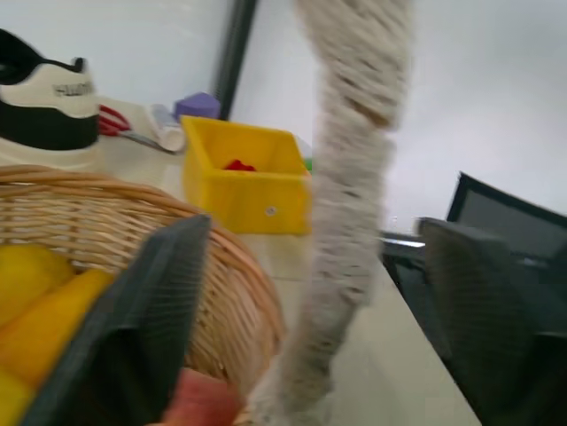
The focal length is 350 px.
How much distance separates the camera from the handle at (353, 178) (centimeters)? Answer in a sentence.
I'd estimate 7.9 centimeters.
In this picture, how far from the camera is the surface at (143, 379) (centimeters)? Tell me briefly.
Looks like 6.5 centimeters.
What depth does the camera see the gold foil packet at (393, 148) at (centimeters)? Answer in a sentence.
This image doesn't seem to have a gold foil packet in it.
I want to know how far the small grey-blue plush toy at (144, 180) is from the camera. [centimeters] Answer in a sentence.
I don't see a small grey-blue plush toy.
